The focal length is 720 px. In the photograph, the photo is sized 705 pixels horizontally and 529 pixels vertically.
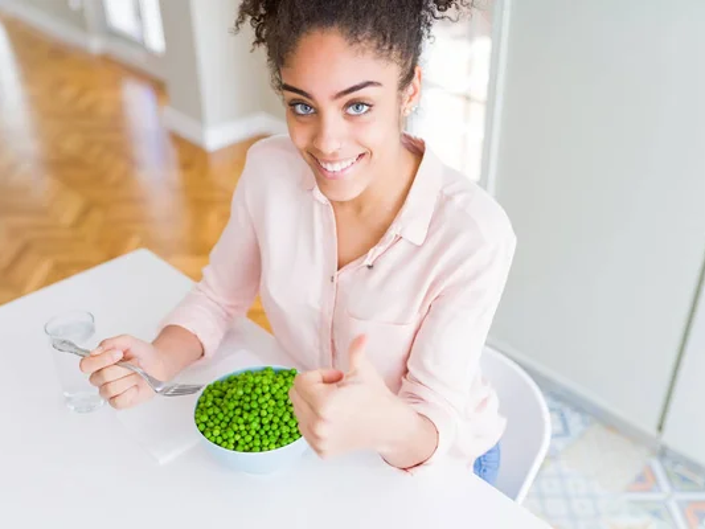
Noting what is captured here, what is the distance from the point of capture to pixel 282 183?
1.20 meters

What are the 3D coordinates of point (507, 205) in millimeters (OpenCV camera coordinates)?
(457, -174, 2112)

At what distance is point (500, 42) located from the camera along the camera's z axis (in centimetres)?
193

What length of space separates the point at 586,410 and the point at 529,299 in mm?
389

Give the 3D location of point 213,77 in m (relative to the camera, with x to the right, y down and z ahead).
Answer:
(-0.70, -0.94, 3.60)

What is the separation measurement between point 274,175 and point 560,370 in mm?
1342

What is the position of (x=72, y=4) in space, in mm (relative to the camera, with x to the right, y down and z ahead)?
(-1916, -1776, 4896)

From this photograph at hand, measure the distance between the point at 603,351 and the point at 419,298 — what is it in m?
1.17

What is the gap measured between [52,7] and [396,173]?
4.91 m

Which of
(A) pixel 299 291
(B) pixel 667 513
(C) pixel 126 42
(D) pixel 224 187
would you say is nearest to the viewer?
(A) pixel 299 291

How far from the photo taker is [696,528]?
1878mm

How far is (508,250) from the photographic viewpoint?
1.05m

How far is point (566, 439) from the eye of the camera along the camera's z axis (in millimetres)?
2127

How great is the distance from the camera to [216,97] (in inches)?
144

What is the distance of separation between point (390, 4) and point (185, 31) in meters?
2.82

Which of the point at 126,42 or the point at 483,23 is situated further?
the point at 126,42

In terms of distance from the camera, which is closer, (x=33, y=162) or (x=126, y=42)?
(x=33, y=162)

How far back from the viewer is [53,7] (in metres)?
5.13

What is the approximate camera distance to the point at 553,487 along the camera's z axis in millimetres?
1986

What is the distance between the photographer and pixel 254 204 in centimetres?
122

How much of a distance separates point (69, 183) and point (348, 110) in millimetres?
2833

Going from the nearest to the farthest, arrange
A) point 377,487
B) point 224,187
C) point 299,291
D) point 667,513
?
point 377,487, point 299,291, point 667,513, point 224,187
